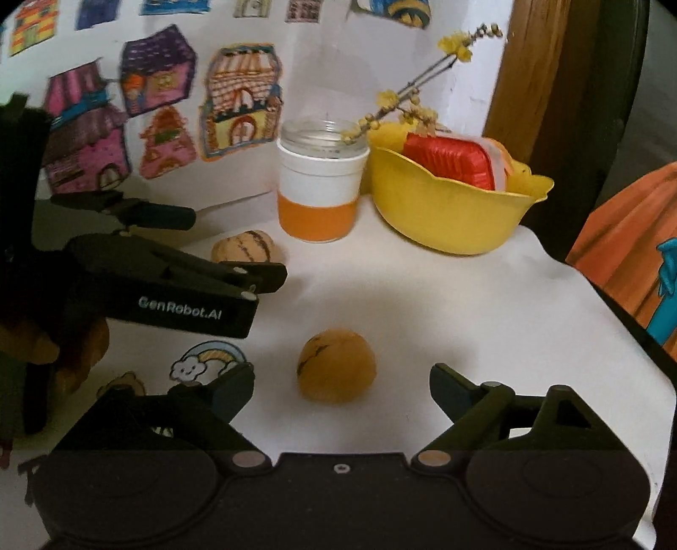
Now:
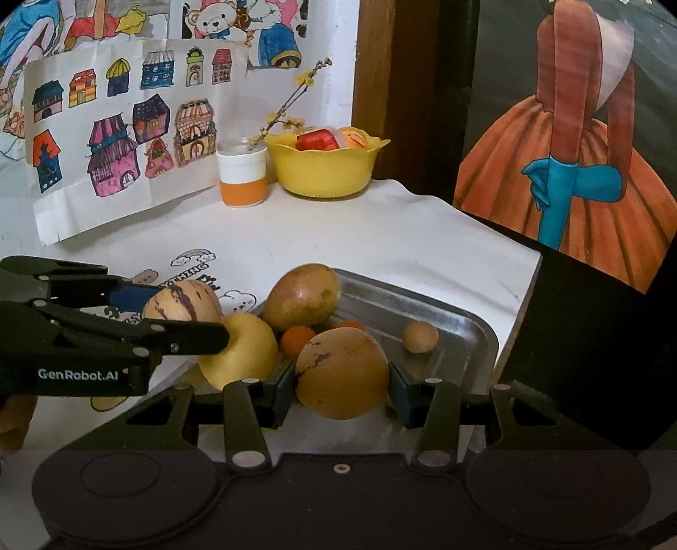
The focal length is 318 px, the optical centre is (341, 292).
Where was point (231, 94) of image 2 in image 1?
[316, 44]
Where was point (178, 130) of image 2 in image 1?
[211, 93]
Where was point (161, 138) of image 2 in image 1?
[175, 106]
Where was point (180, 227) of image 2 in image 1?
hidden
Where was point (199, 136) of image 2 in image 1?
[250, 108]
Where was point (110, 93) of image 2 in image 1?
[82, 24]
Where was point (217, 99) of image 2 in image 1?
[291, 48]
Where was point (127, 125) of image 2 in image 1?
[109, 82]
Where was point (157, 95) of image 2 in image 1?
[173, 28]
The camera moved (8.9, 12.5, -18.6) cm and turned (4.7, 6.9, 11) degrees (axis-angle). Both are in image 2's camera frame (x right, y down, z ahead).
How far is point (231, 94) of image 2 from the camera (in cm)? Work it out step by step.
Same point in image 1: (316, 44)
Lens distortion: too large to triangulate
Depth by eye ≈ 42.8 cm
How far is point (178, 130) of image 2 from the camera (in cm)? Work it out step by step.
Same point in image 1: (211, 93)
Lens distortion: too large to triangulate
Depth by eye ≈ 38.5 cm
